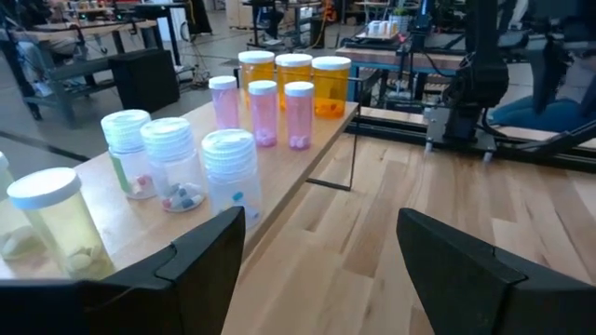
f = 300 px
(1) To aim the TCP right at the yellow bottle at x=330, y=65, is that up or down in the image?
Solution: up
(2) To grab the yellow bottle at x=330, y=65, do I steer left or right?
Solution: right
(3) Looking at the gripper, is the white cap at x=50, y=185 off to its left or its right?
Solution: left
(4) What forward distance along the tool axis separates the fingertips from the yellow bottle at x=330, y=65, in centimeters? Digits only.
Solution: 26.5
(5) Estimate how much forward motion is left before the fingertips draw level with the white cap at x=50, y=185. Give it in centimeters. Digits only.
Solution: 3.0
